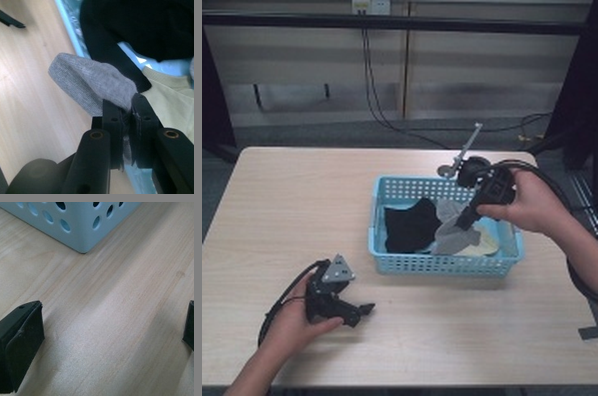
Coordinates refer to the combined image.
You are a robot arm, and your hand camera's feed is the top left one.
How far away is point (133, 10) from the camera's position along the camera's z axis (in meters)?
0.238

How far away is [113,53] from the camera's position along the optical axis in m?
0.237

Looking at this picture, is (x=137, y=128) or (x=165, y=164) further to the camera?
(x=137, y=128)

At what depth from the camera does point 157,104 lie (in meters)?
0.244

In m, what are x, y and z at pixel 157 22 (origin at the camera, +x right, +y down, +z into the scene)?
(0.081, -0.101, 0.232)

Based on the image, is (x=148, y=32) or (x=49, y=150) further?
(x=49, y=150)

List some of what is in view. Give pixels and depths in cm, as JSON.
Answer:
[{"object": "black garment", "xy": [154, 24], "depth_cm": 23.3}, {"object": "pale yellow-green sock", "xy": [179, 105], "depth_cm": 23.2}]

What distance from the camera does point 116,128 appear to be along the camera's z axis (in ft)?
0.262

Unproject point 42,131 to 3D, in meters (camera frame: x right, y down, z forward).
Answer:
(-0.085, 0.054, 0.280)

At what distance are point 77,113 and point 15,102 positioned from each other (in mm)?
100

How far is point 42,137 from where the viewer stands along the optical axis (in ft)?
0.920

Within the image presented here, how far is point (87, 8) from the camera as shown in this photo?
0.235 meters

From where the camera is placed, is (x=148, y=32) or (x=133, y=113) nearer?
(x=133, y=113)

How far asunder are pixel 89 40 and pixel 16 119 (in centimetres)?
16.9

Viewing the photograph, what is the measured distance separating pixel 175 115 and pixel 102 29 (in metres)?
0.156

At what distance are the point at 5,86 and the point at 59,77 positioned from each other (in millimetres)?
196

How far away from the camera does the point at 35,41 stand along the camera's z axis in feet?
0.900

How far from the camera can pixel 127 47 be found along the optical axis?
0.252 meters
